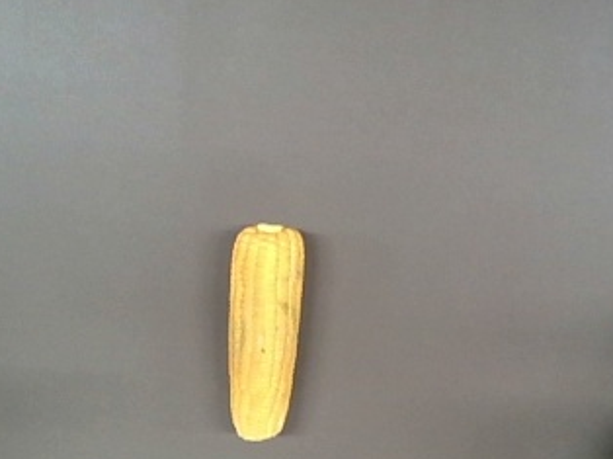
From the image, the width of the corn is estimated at five centimetres.
